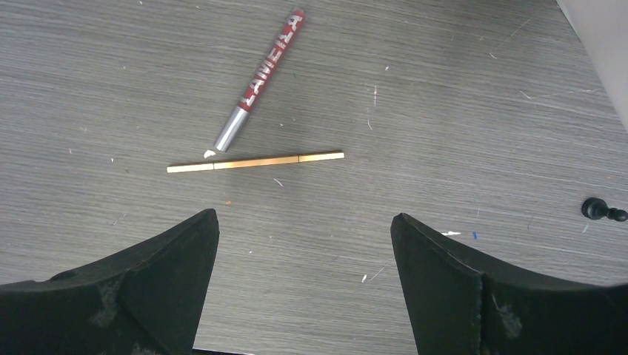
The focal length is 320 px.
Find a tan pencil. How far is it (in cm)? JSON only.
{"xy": [199, 166], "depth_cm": 27.4}
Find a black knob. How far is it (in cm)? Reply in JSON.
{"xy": [596, 210], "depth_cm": 30.1}
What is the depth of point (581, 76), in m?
0.29
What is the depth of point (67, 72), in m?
0.26
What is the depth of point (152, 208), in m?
0.28
